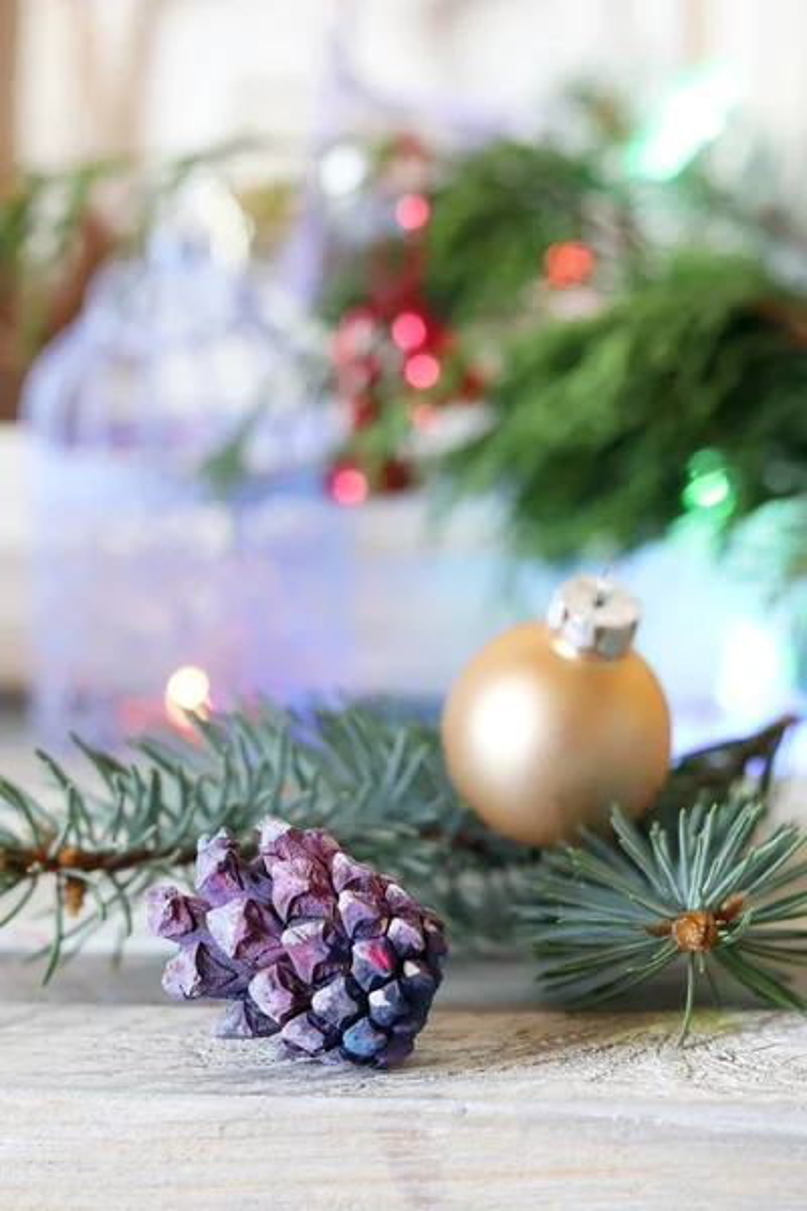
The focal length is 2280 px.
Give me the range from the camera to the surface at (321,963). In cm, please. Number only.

35.8

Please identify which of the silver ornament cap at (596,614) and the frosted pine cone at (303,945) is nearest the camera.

frosted pine cone

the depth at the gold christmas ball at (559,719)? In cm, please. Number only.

41.4

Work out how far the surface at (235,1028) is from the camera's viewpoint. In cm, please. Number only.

37.9

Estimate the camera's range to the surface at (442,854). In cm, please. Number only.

44.7

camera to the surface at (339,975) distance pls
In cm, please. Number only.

35.9

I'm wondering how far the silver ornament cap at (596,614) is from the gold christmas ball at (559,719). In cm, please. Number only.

2.0

